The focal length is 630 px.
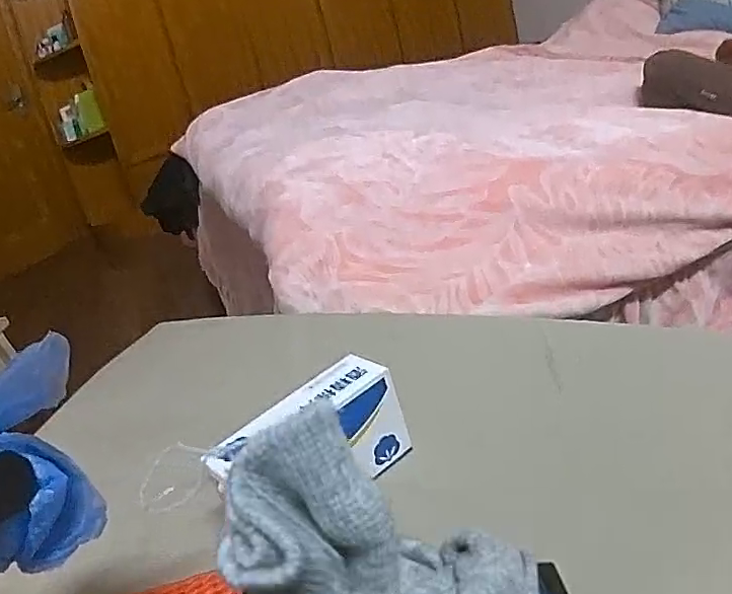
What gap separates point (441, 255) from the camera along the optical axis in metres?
0.637

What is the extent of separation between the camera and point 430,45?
128.49 inches

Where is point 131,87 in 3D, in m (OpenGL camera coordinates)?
(-1.135, 1.066, -2.786)

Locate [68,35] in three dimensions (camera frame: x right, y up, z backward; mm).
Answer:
(-1492, 1397, -2716)

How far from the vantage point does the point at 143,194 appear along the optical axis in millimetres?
2992

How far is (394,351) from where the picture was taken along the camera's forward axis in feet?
1.444

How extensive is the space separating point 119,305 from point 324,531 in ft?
7.926

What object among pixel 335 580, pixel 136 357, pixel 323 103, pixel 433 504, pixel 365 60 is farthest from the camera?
pixel 365 60

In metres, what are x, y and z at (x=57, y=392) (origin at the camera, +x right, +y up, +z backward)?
(-0.092, -0.024, -0.168)

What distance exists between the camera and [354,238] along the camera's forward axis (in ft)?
2.134

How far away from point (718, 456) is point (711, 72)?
901 mm

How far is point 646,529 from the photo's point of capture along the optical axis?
25.0cm

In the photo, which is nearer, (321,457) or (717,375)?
(321,457)

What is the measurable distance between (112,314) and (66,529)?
2.242 m

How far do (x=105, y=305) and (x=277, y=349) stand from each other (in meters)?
2.131

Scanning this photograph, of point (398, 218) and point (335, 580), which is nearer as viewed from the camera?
point (335, 580)

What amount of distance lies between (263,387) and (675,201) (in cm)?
54.4

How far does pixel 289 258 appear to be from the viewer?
2.191 feet

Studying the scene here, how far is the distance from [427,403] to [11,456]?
0.261 m

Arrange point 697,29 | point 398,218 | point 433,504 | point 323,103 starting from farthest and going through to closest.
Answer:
point 697,29
point 323,103
point 398,218
point 433,504

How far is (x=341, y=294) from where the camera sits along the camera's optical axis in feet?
1.979

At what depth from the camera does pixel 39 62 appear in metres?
2.750

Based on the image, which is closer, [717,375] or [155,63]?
[717,375]
